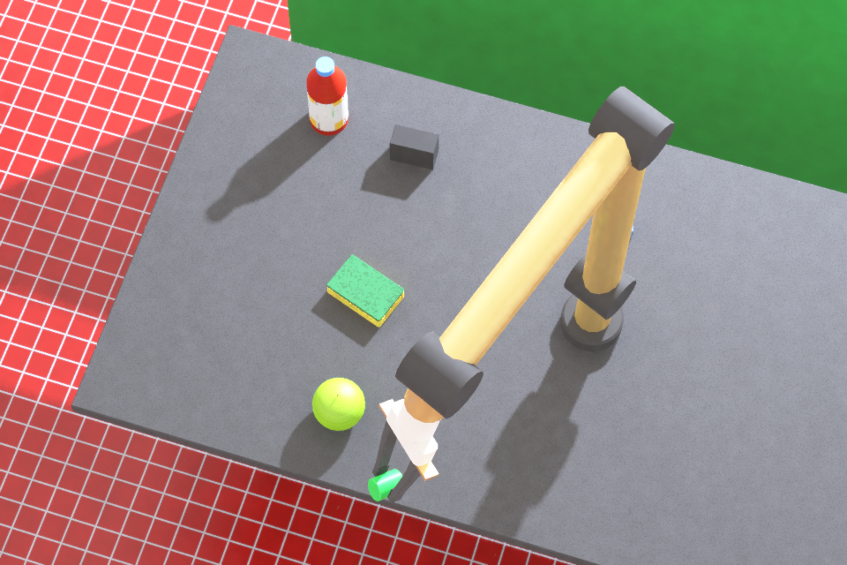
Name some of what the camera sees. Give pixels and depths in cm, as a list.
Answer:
- sponge (365, 290): 309.1 cm
- cylinder (383, 484): 263.3 cm

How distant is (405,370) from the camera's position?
240.8cm

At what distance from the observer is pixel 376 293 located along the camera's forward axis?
309.0 cm

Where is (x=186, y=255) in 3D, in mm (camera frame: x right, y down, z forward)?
(-394, -45, 3148)

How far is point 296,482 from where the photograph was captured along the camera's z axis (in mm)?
3625

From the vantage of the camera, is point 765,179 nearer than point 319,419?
No

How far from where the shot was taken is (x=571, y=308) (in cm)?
307.6

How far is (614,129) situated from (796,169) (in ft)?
4.513

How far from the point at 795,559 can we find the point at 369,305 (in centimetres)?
78.6

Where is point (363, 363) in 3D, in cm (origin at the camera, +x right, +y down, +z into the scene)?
(-9.7, 13.1, 307.1)

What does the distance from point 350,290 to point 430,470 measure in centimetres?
62.1

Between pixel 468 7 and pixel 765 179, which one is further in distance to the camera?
pixel 468 7

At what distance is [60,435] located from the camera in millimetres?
3660

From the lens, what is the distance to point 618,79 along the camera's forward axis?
11.956 ft

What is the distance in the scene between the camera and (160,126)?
12.934 feet

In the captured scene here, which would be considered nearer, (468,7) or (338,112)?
(338,112)

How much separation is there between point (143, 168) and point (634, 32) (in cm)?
107.7

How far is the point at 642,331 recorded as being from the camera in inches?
121.98
